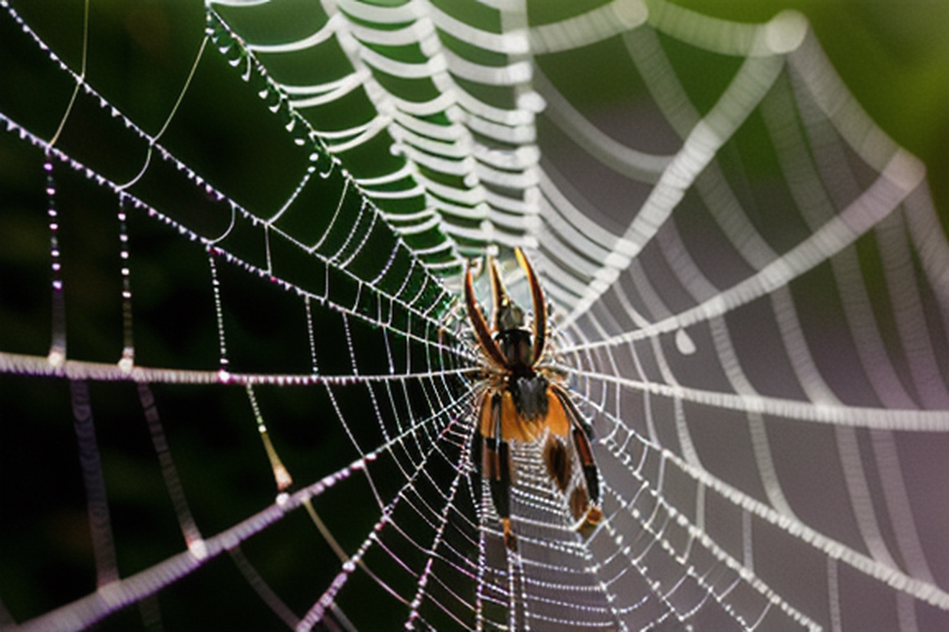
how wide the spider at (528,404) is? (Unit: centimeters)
Approx. 1.0 cm.
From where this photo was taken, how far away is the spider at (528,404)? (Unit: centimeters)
Approx. 13.5 cm.
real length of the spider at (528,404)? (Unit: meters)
Approx. 0.030 m.
